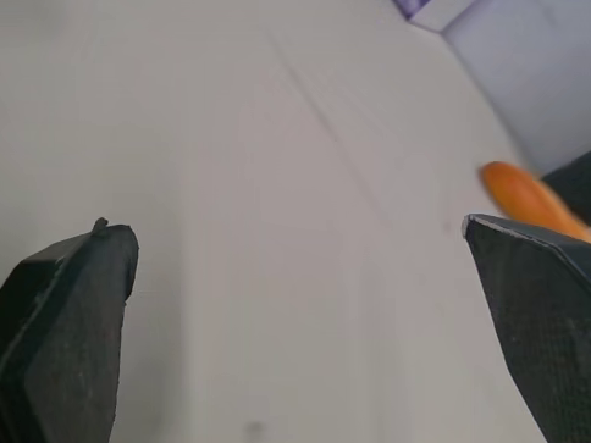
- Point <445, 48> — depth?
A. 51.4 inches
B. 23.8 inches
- B. 23.8 inches
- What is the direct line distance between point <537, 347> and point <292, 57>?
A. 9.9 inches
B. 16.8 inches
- A. 9.9 inches
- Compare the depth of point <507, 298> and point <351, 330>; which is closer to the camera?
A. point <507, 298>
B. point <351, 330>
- A. point <507, 298>
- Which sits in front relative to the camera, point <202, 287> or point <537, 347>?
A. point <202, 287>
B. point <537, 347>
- B. point <537, 347>
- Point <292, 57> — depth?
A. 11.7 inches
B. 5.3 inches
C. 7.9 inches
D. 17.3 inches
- A. 11.7 inches
